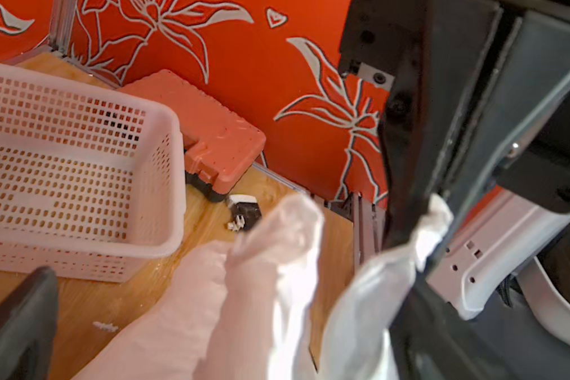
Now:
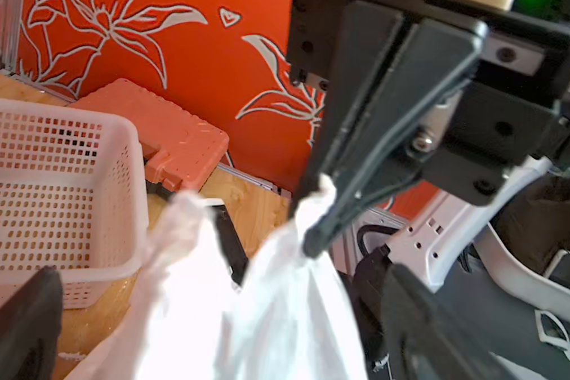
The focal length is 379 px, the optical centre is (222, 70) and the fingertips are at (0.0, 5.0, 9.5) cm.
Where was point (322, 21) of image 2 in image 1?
[389, 7]
